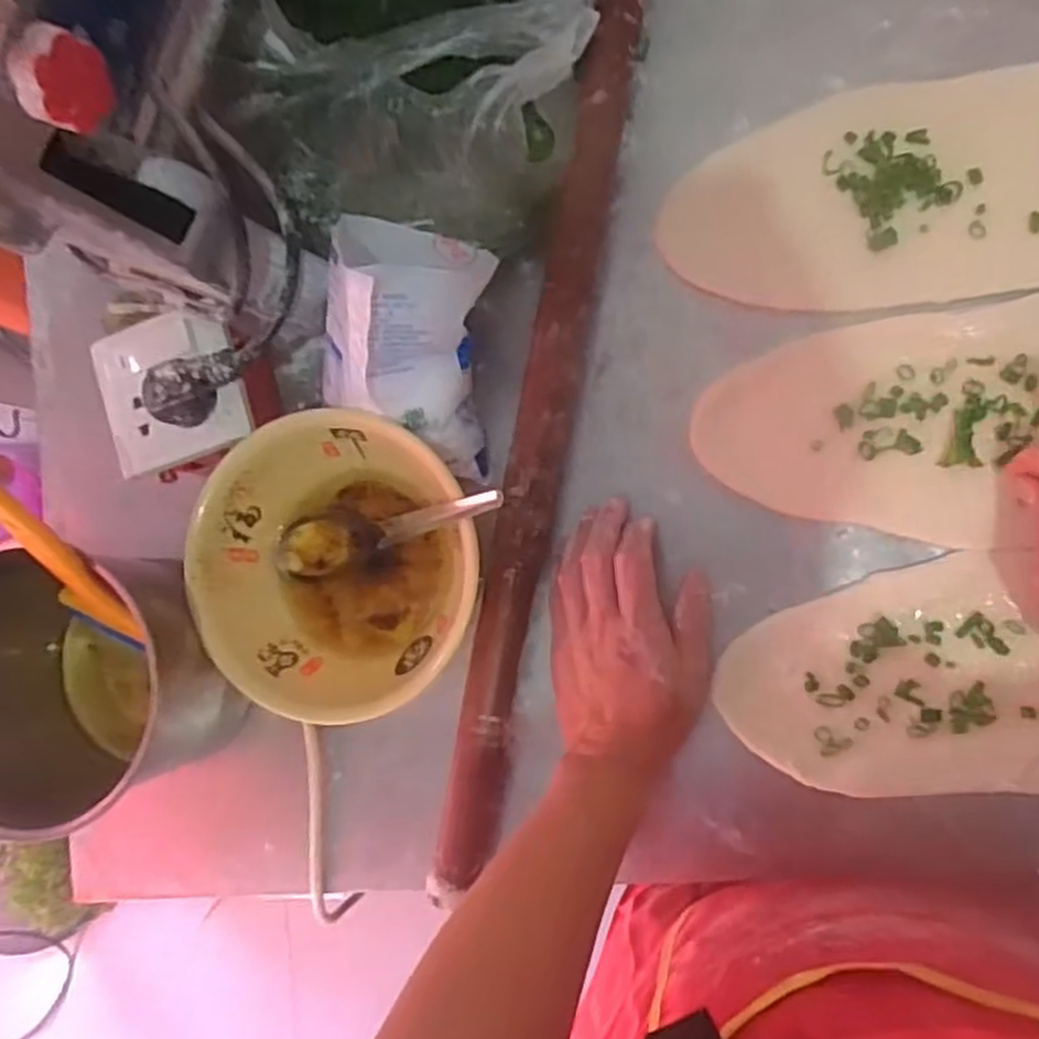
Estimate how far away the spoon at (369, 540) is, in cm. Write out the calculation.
Edges: (276, 557), (503, 495)
Physical size parallel to the image plane ≈ 13.7 cm
Size in the image = √((503 - 276)² + (557 - 495)²) = 235 px
Focal length ≈ 790 px
Distance from the camera = focal length × physical size / size in the image = 790 × 13.7 / 235 = 46.1 cm
